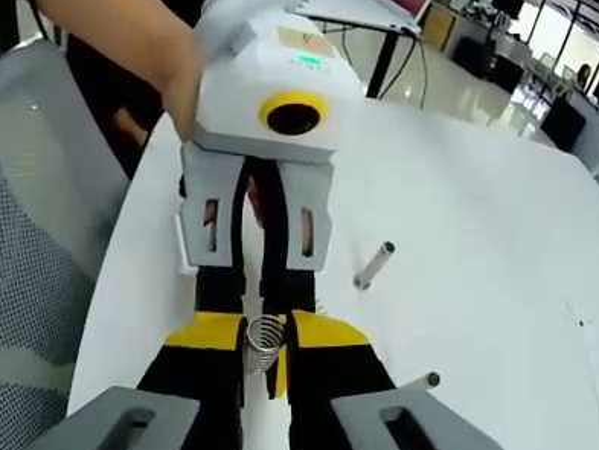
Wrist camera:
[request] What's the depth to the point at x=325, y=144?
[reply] 15.0 cm.
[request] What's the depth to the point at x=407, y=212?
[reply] 37.8 cm.
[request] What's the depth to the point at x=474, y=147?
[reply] 55.9 cm.
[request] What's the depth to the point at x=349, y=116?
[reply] 13.2 cm.
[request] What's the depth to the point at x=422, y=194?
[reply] 41.2 cm.
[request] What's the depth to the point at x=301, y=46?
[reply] 11.3 cm.
